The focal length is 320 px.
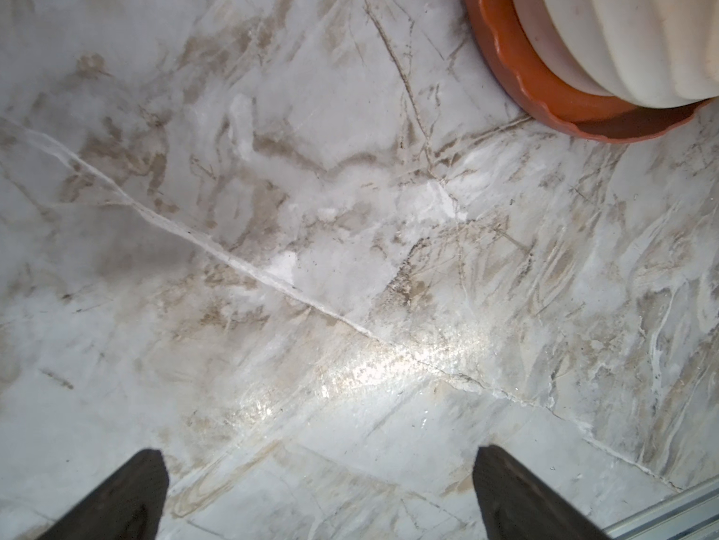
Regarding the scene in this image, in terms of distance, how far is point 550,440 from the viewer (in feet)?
0.868

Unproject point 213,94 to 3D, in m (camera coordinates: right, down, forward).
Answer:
(-0.076, -0.084, 0.159)

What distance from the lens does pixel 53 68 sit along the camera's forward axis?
0.135m

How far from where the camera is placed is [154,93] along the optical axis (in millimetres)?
150

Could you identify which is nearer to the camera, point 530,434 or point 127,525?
point 127,525

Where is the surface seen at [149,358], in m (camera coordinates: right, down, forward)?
(-0.117, 0.046, 0.162)

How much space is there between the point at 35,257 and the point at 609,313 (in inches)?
14.70

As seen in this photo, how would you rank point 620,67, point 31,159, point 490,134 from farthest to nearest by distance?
point 490,134 → point 620,67 → point 31,159

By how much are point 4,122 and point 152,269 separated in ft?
0.288

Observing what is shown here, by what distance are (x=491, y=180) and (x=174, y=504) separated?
0.900ft

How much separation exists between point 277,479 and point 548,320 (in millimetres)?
216

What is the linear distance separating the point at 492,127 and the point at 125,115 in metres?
0.208

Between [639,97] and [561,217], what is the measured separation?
71mm

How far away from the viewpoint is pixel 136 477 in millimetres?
71

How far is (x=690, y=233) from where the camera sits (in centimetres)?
28.0

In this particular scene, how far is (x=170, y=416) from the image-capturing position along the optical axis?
170 mm

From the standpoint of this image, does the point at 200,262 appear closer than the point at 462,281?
Yes

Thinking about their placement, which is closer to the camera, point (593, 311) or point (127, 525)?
point (127, 525)

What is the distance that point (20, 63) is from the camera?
5.16 inches

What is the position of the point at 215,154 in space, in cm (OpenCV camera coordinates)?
(-7.7, -5.7, 16.2)

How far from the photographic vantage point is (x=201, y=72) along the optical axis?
0.512 ft

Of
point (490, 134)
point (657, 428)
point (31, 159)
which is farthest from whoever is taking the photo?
point (657, 428)

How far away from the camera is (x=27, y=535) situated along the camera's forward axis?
0.151m
